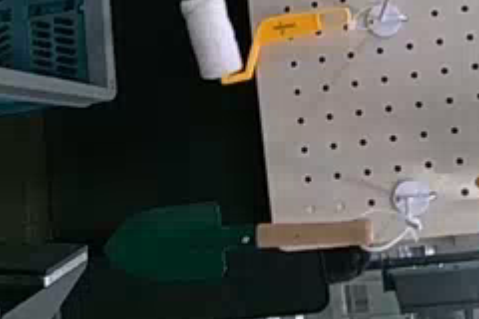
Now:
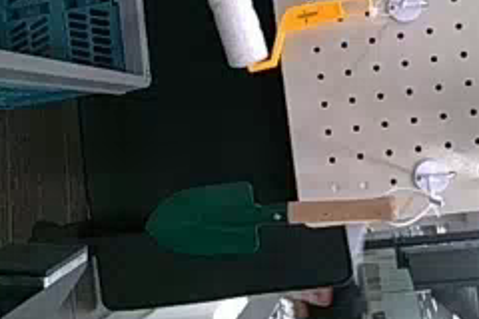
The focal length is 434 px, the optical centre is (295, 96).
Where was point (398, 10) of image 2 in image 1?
[377, 25]
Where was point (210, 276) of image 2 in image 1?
[178, 302]
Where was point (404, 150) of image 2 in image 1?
[383, 170]
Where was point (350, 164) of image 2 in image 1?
[326, 184]
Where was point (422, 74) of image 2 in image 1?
[402, 91]
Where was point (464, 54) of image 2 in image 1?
[444, 71]
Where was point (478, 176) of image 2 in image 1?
[459, 198]
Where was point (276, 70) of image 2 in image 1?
[251, 83]
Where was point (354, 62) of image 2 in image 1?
[332, 78]
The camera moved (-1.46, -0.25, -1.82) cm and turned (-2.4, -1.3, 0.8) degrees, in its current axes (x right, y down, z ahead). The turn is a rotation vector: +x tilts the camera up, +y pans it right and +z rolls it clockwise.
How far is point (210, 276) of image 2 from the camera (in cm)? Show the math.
In image 1: (178, 302)
Lens distortion: small
Without the rotation = (178, 302) rotated by (2.4, 1.3, -0.8) degrees = (193, 281)
Disparity in x = 193 − 210 = -17 px
Pixels from centre = 193 − 295 = -102 px
Depth = (focal length × move right − pixels from centre × move ahead) / disparity = (434 × (-1.46) − (-102) × (-1.82)) / (-17) = (-633.64 − 185.64) / (-17) = -819.28 / (-17) = 48.2 cm
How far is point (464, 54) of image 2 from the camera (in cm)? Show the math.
In image 1: (444, 71)
Lens distortion: small
Without the rotation = (444, 71) rotated by (2.4, 1.3, -0.8) degrees = (455, 50)
Disparity in x = 455 − 464 = -9 px, too small to triangulate
Depth ≈ 43.2 cm
